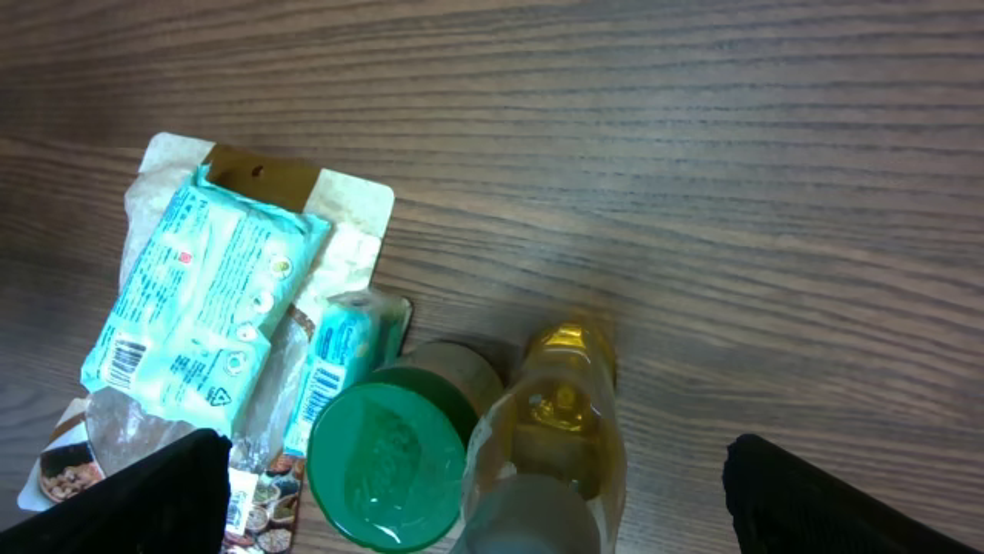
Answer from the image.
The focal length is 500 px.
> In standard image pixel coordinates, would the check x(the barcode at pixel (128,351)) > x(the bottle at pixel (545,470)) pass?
no
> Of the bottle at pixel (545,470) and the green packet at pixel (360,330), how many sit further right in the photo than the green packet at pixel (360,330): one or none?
one
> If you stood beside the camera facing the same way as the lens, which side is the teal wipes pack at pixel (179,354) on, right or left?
left
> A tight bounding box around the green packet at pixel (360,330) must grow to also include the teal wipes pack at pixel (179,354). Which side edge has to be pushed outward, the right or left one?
left
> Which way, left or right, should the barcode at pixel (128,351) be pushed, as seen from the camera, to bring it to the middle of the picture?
right
